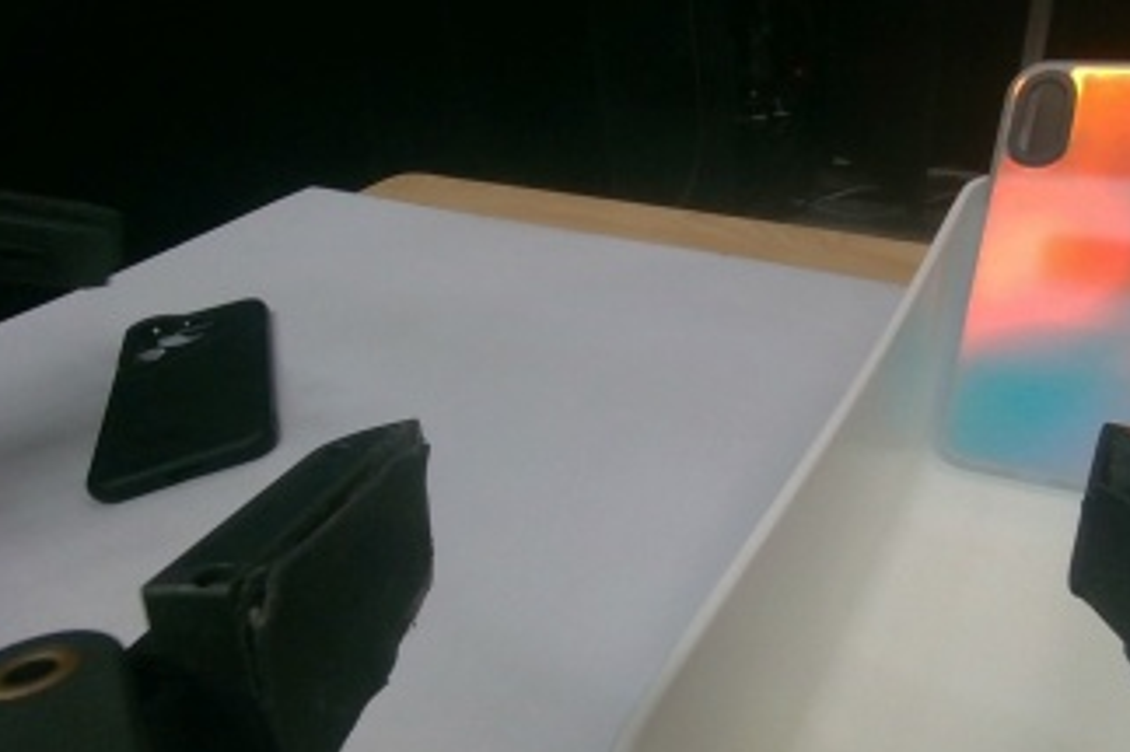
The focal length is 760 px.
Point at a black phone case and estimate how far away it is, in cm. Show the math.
Location: (180, 403)
Opposite edges: (106, 414), (274, 382)
Size in pixels = √((274 - 106)² + (414 - 382)²) = 171 px
Physical size ≈ 8.0 cm
Depth = focal length × physical size / size in pixels = 760 × 8.0 / 171 = 35.6 cm
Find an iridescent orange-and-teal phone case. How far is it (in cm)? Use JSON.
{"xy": [1089, 264], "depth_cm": 26.6}
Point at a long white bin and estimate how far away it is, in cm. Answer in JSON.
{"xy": [757, 578], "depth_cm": 15.1}
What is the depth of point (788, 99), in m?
1.901
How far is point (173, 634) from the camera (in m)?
0.060
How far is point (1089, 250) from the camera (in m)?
0.265
